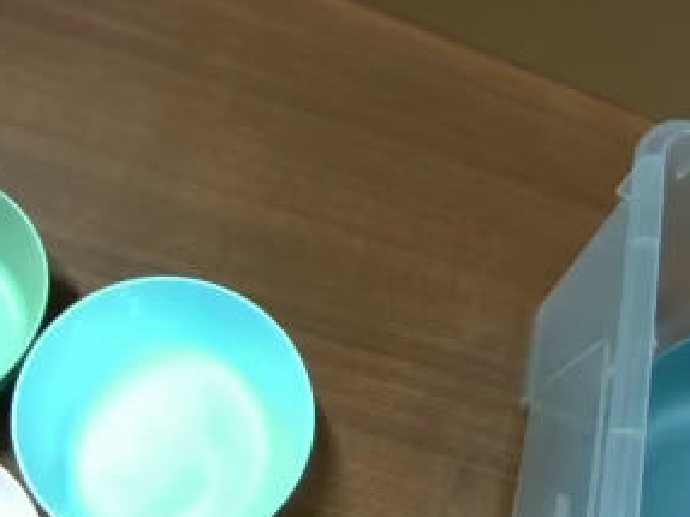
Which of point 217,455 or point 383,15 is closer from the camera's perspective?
point 217,455

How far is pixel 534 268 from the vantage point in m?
0.455

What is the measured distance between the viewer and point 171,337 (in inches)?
14.44

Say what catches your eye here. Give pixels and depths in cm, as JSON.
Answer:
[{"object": "light blue bowl", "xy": [164, 417], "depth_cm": 35.9}]

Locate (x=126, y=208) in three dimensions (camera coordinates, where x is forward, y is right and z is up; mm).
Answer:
(414, -115, 26)

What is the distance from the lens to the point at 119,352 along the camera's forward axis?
0.357 metres

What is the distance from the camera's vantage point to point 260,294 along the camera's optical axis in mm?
405

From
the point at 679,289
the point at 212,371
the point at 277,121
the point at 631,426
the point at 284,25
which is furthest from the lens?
the point at 284,25

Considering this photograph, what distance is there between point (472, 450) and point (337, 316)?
0.319 feet

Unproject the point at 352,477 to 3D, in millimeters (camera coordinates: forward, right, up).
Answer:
(368, 4, -104)

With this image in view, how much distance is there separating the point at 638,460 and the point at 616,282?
7.8cm

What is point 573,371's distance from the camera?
13.32 inches

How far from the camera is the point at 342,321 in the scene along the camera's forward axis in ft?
1.341

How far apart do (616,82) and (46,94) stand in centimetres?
35.7

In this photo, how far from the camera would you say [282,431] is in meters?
0.350

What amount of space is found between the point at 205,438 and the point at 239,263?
97mm

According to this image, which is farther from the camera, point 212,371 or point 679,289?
point 679,289

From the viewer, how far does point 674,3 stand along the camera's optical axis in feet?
1.525
